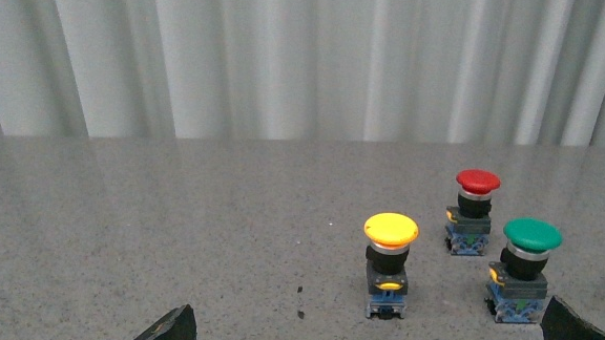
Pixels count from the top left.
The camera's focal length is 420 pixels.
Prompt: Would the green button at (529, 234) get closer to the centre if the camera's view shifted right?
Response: yes

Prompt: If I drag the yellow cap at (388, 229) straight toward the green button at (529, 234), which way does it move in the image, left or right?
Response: right

